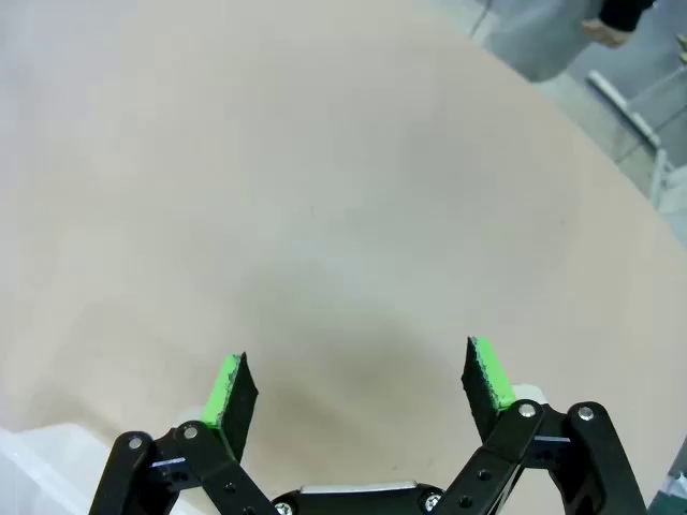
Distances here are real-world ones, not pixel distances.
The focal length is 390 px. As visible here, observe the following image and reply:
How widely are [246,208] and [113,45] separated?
0.670ft

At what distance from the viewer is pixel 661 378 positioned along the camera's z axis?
286 mm

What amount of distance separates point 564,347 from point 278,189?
0.249 metres

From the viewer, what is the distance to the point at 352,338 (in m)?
0.254

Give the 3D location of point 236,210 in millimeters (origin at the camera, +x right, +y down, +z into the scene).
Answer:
(-76, -36, 254)

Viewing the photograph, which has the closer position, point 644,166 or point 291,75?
point 291,75

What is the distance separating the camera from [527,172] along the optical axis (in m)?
0.289

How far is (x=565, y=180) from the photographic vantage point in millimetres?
294

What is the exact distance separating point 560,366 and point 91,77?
451 mm

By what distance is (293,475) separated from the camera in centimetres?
23.5

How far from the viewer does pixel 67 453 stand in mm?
212

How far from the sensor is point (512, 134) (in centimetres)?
29.2

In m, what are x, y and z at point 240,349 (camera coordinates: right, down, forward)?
(-0.070, 0.055, 0.243)

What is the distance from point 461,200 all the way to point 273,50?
0.618ft

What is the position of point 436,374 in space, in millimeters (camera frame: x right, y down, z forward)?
(61, 76, 258)

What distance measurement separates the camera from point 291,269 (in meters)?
0.255

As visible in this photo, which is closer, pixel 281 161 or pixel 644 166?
pixel 281 161

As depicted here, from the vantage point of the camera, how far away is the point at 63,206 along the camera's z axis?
23.4cm

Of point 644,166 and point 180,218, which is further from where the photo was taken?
point 644,166

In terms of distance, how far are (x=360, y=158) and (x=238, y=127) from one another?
9.1 cm

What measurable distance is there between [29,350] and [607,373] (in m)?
0.466
